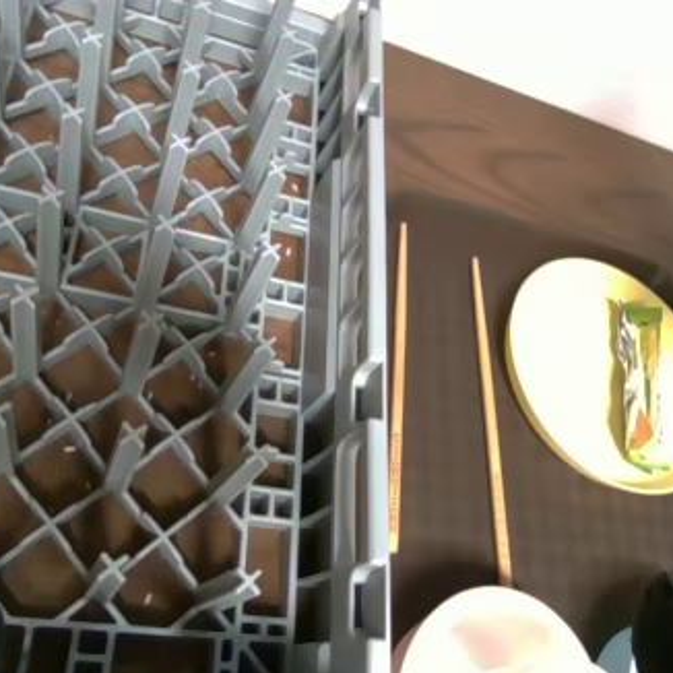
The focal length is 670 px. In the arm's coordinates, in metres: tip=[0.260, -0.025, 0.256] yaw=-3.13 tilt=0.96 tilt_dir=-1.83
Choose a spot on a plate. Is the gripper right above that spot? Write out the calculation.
Plate: pixel (566, 374)
Where the gripper would land: (109, 670)
Offset right in the image: about 0.297 m
Offset up in the image: about 0.205 m
Image right, in the arm's axes = (cos(yaw), sin(yaw)) = (cos(-3.13), sin(-3.13)) = (-1.000, -0.012)
Image up, in the arm's axes = (-sin(yaw), cos(yaw)) = (0.012, -1.000)
Move = offset right * image right + offset up * image up = 0.297 * (-1.000, -0.012) + 0.205 * (0.012, -1.000) = (-0.295, -0.209) m
Target = tip + move = (0.260, -0.025) + (-0.295, -0.209) = (-0.035, -0.234) m
Length of the move = sqrt((-0.295)^2 + (-0.209)^2) = 0.362 m
Lined up (within 0.02 m)? 0.362 >= 0.02, so no
